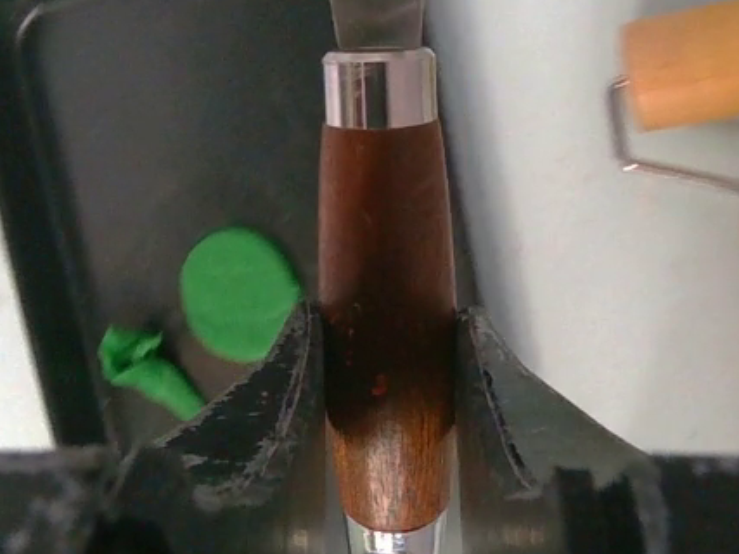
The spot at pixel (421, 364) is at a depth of 5.1 inches.
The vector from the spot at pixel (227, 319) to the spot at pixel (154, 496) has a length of 13.0 inches.
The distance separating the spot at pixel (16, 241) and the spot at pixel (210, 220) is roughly 4.2 inches.
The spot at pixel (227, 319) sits 14.5 inches from the camera.
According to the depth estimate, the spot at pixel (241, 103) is 13.6 inches from the camera.
